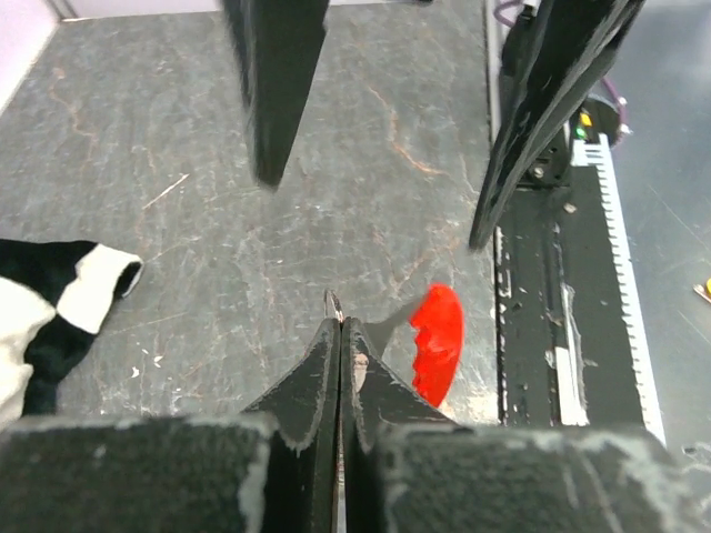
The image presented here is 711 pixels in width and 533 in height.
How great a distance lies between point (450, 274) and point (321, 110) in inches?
11.47

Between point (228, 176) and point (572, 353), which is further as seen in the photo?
point (228, 176)

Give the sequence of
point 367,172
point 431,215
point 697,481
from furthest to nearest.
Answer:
point 367,172, point 431,215, point 697,481

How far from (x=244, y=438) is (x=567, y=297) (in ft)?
1.57

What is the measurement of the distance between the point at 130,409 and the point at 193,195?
0.26 m

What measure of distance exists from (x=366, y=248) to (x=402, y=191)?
85 mm

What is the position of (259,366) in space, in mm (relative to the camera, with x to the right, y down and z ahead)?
(-93, 97, 462)

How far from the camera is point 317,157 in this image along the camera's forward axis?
0.59 m

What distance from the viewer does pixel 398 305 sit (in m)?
0.48

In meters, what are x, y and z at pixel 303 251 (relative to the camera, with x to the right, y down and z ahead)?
(-0.056, -0.017, 0.523)

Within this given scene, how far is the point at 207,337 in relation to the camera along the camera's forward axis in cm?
48.3

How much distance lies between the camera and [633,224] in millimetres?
495

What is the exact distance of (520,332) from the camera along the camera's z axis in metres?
0.45

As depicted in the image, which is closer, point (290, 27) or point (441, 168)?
point (290, 27)

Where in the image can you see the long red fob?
[438,342]

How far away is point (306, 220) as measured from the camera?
543 mm

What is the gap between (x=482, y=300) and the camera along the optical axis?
47.2cm

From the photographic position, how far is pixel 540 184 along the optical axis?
0.53 m
